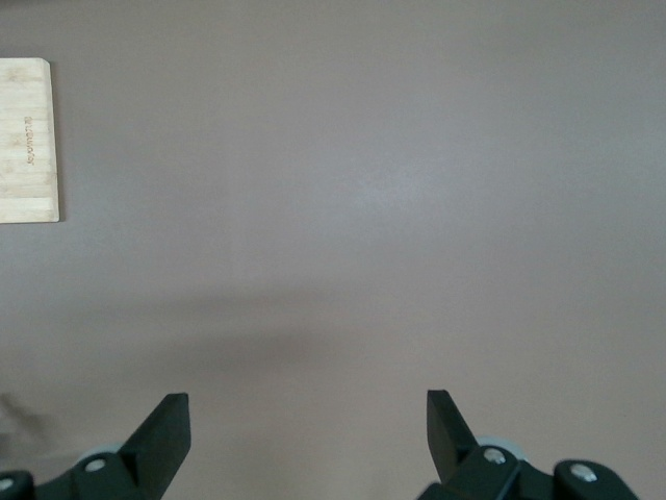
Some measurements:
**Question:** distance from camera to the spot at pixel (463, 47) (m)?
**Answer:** Depth: 0.605 metres.

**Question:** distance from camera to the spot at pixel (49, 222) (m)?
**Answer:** Depth: 0.608 metres.

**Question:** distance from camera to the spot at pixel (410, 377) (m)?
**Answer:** Depth: 0.635 metres.

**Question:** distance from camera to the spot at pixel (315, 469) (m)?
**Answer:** Depth: 0.642 metres.

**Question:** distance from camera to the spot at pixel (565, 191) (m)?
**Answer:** Depth: 0.621 metres.

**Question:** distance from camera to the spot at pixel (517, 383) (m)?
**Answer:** Depth: 0.638 metres.

